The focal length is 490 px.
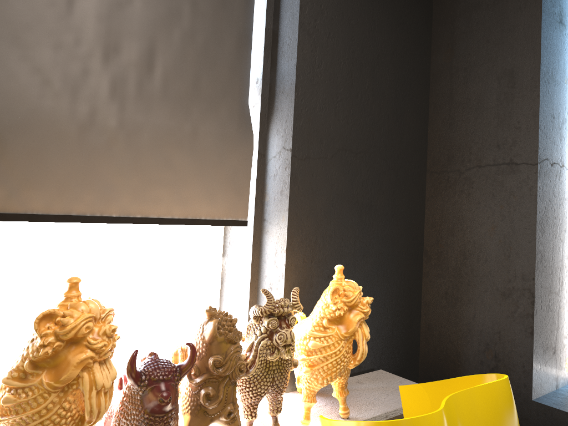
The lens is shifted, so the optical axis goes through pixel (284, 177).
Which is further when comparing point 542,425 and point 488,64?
point 488,64

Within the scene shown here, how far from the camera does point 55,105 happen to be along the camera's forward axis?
1.93 meters

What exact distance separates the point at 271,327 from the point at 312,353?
27 cm

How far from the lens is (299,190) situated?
244 centimetres

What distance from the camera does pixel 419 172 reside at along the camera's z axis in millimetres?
3049

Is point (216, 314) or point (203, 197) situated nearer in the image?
point (216, 314)

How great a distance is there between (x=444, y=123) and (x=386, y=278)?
3.32 feet

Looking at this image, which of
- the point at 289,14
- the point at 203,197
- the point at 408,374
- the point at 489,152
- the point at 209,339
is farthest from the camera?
the point at 408,374

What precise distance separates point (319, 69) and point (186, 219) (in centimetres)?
102

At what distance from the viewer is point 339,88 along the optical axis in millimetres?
2619

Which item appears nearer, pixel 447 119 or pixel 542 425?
pixel 542 425

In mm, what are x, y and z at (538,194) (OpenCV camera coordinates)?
(1332, 92, 2564)

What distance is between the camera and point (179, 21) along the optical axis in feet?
7.48

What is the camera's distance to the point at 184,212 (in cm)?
228

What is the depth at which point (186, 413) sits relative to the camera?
1645mm

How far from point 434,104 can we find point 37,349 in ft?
8.45

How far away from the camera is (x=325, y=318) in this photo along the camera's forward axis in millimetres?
1949

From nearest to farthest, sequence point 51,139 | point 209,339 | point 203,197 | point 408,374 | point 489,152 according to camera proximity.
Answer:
point 209,339
point 51,139
point 203,197
point 489,152
point 408,374

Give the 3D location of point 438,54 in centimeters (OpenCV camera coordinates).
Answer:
(97, -78, 310)

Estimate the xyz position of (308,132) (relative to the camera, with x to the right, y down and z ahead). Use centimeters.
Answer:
(12, -22, 247)

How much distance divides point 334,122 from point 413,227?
90 centimetres

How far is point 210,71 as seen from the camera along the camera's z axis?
2.38 meters

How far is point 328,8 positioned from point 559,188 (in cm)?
161
